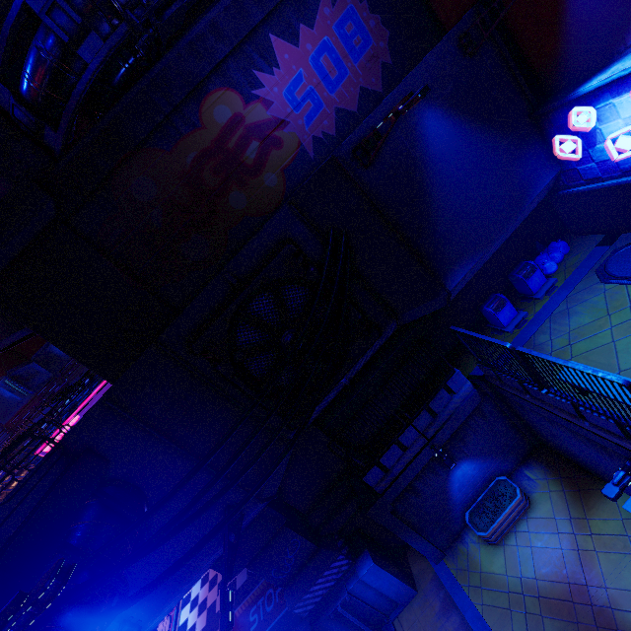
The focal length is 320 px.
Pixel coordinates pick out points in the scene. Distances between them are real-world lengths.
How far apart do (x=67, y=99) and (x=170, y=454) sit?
415 inches

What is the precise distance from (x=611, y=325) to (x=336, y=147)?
1016 cm

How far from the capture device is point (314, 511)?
12.7 m

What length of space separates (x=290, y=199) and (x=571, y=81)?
854 cm

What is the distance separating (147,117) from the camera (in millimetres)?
9109

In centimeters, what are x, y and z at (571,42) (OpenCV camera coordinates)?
(666, -709, 821)

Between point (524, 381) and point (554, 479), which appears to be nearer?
point (524, 381)

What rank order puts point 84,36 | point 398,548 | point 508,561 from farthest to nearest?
point 398,548 → point 508,561 → point 84,36

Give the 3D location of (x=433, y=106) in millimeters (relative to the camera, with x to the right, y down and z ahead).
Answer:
(3294, -5830, 8820)

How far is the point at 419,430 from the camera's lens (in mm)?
11117

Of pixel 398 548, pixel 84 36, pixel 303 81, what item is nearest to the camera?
pixel 84 36

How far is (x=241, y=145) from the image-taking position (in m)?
9.98

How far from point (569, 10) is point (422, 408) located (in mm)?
11556

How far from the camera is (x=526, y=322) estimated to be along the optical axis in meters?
11.7

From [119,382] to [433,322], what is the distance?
11053 millimetres

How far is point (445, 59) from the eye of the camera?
8.67 metres

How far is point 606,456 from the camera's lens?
8.57 m

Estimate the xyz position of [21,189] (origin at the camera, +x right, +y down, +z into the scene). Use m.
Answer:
(-7.88, -3.36, 8.45)

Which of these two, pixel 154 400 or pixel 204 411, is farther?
pixel 204 411

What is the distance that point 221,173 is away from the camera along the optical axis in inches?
393

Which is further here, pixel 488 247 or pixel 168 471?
pixel 488 247

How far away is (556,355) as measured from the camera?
9961 millimetres

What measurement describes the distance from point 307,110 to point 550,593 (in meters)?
16.8
